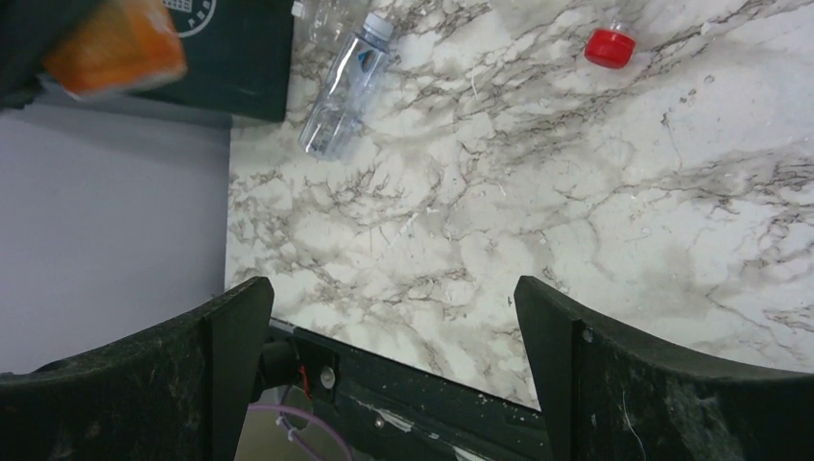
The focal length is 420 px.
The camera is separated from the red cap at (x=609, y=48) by 0.292m.
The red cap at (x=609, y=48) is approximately 0.031m in width.
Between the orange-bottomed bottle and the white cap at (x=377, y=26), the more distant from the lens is the white cap.
